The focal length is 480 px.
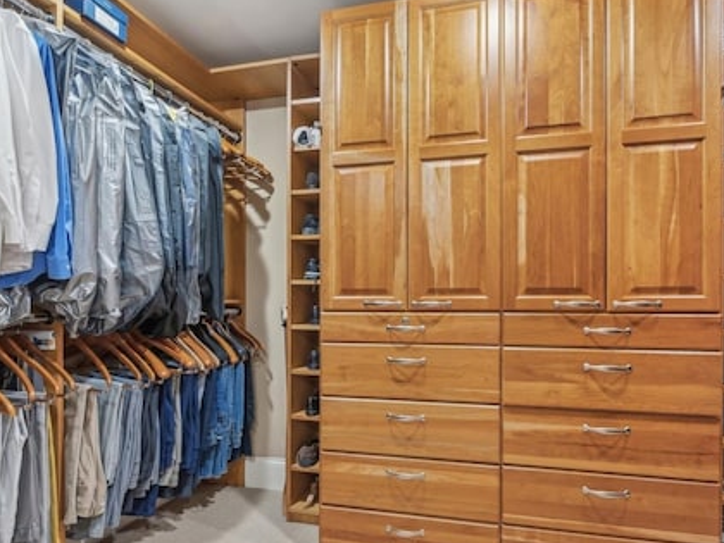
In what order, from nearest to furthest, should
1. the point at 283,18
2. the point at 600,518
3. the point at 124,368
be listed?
1. the point at 600,518
2. the point at 124,368
3. the point at 283,18

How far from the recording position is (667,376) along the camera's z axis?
1.55m

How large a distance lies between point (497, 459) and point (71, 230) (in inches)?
66.2

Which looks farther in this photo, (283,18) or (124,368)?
(283,18)

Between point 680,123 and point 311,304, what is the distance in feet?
6.06

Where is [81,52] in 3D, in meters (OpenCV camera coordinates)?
(-0.96, -0.75, 1.78)

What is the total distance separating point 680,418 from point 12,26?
2.45 metres

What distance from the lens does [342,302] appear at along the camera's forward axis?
1.97 metres

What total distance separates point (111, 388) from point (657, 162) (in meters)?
2.20

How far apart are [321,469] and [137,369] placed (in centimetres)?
88

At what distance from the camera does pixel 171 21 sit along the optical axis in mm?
2544

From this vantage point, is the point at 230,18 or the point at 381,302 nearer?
the point at 381,302

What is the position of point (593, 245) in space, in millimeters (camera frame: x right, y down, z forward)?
(843, -90, 1667)

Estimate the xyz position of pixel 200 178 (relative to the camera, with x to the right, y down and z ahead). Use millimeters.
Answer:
(-751, -432, 2352)

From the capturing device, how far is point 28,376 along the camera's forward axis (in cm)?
167

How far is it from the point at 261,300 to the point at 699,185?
7.55 feet

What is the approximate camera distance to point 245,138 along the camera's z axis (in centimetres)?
306

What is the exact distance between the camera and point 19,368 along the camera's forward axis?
1.62 metres

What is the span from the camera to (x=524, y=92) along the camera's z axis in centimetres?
179

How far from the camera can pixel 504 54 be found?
1814 millimetres

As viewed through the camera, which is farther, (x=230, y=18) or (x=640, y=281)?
(x=230, y=18)

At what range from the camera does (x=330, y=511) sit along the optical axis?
1.92m

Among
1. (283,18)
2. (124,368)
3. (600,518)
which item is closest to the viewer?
(600,518)
